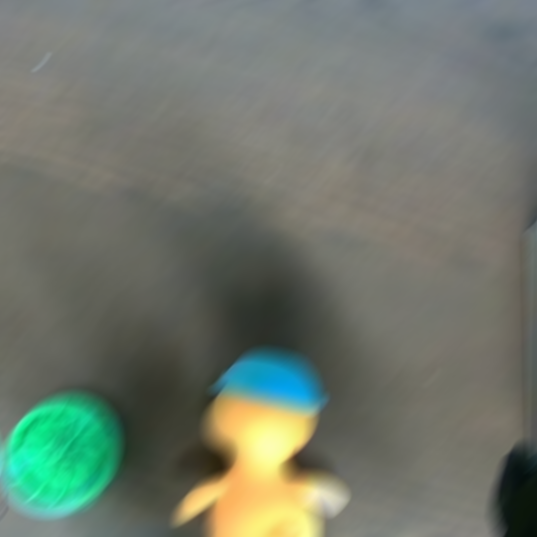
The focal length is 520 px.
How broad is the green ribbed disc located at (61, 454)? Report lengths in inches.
2.0
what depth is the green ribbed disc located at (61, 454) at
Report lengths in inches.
9.5
